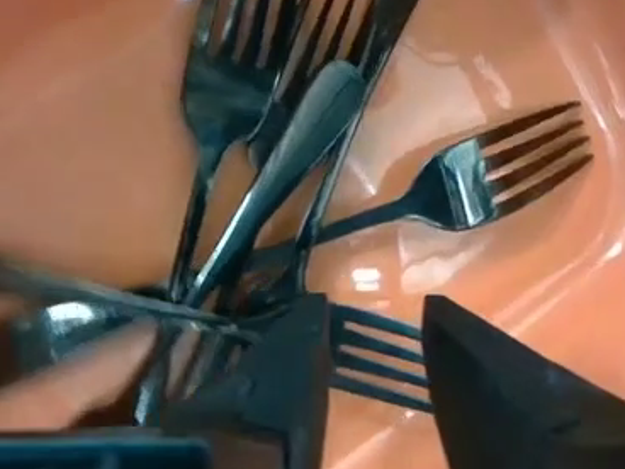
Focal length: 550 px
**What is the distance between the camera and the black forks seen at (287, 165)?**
Its depth is about 15.8 cm.

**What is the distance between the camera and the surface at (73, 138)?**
Its depth is about 15.4 cm.

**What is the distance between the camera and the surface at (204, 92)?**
Its depth is about 15.4 cm.

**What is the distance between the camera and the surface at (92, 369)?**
Its depth is about 16.3 cm.

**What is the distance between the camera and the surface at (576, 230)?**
Its depth is about 17.8 cm.

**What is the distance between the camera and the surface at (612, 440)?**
Its depth is about 5.1 cm.

